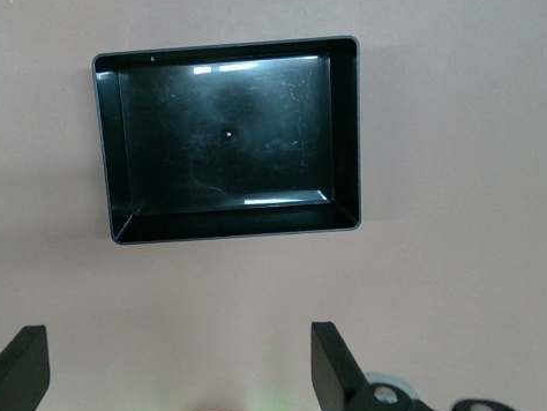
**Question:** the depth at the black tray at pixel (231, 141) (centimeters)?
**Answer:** 64.8

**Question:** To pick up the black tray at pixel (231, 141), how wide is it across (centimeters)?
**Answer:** 32.6

